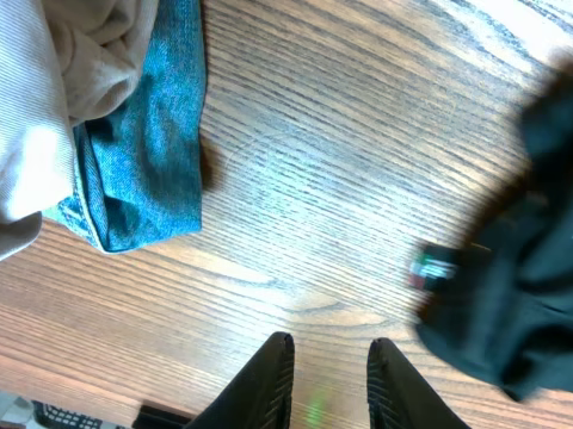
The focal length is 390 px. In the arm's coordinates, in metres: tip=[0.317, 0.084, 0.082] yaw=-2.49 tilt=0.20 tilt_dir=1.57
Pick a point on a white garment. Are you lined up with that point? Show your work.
White garment: at (41, 78)
Going straight down, the gripper lands at: (357, 174)
Gap right in the picture ≈ -0.058 m
Gap up in the picture ≈ 0.061 m
Picture right, in the arm's axes = (cos(yaw), sin(yaw)) = (cos(-2.49), sin(-2.49)) = (-0.795, -0.606)
Picture up, in the arm's axes = (-sin(yaw), cos(yaw)) = (0.606, -0.795)
Move = gap right × picture right + gap up × picture up = -0.058 × (-0.795, -0.606) + 0.061 × (0.606, -0.795) = (0.083, -0.013) m
New position = tip + move = (0.317, 0.084) + (0.083, -0.013) = (0.400, 0.071) m
Length of the move = √(0.083² + (-0.013)²) = 0.084 m
Lined up (within 0.02 m)? 0.084 ≥ 0.02, so no
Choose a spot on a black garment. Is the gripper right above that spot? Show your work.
Black garment: at (572, 310)
Going straight down, the gripper lands at: (357, 174)
Gap right in the picture ≈ 0.110 m
Gap up in the picture ≈ -0.065 m
Picture right, in the arm's axes = (cos(yaw), sin(yaw)) = (cos(-2.49), sin(-2.49)) = (-0.795, -0.606)
Picture up, in the arm's axes = (-sin(yaw), cos(yaw)) = (0.606, -0.795)
Move = gap right × picture right + gap up × picture up = 0.110 × (-0.795, -0.606) + (-0.065) × (0.606, -0.795) = (-0.127, -0.015) m
New position = tip + move = (0.317, 0.084) + (-0.127, -0.015) = (0.190, 0.069) m
Length of the move = √((-0.127)² + (-0.015)²) = 0.128 m
Lined up (within 0.02 m)? 0.128 ≥ 0.02, so no
